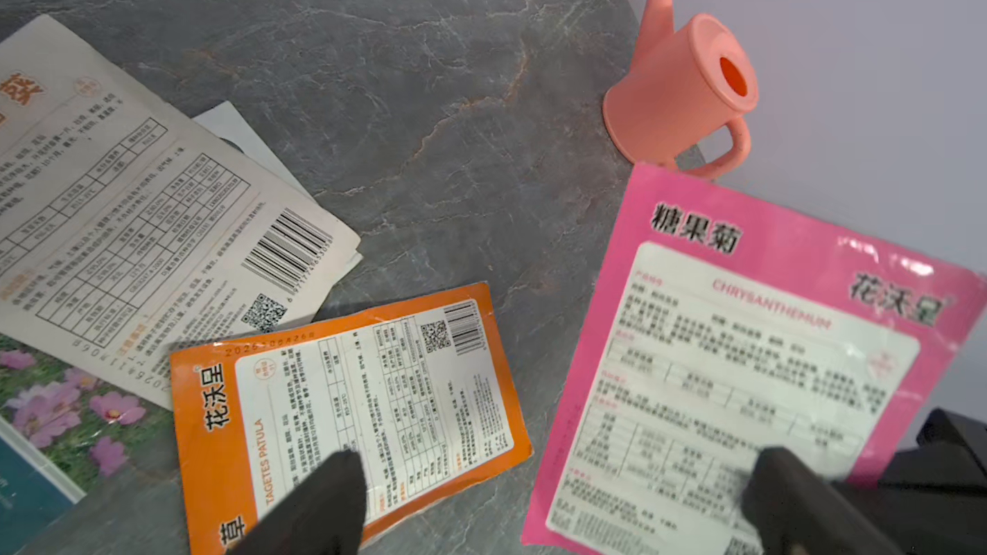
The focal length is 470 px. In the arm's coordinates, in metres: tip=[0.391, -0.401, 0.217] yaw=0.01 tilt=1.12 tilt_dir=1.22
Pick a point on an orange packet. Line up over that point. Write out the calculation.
Orange packet: pixel (389, 382)
Spot straight below the gripper: (319, 493)
Error right in the picture: about 0.026 m
Error up in the picture: about 0.053 m
Picture right, in the arm's axes = (cos(yaw), sin(yaw)) = (cos(0.01), sin(0.01)) = (1.000, 0.010)
Picture up, in the arm's axes = (-sin(yaw), cos(yaw)) = (-0.010, 1.000)
Move = error right * picture right + error up * picture up = 0.026 * (1.000, 0.010) + 0.053 * (-0.010, 1.000) = (0.025, 0.053) m
Target = tip + move = (0.391, -0.401) + (0.025, 0.053) = (0.416, -0.348) m
Length of the move = sqrt(0.025^2 + 0.053^2) = 0.059 m
Lined up before the move (within 0.02 m)? 0.059 >= 0.02, so no
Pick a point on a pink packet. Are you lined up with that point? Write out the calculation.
Pink packet: pixel (769, 327)
Spot straight below the gripper: (319, 493)
Error right in the picture: about 0.067 m
Error up in the picture: about 0.037 m
Picture right, in the arm's axes = (cos(yaw), sin(yaw)) = (cos(0.01), sin(0.01)) = (1.000, 0.010)
Picture up, in the arm's axes = (-sin(yaw), cos(yaw)) = (-0.010, 1.000)
Move = error right * picture right + error up * picture up = 0.067 * (1.000, 0.010) + 0.037 * (-0.010, 1.000) = (0.067, 0.038) m
Target = tip + move = (0.391, -0.401) + (0.067, 0.038) = (0.458, -0.363) m
Length of the move = sqrt(0.067^2 + 0.038^2) = 0.077 m
Lined up (within 0.02 m)? 0.077 >= 0.02, so no
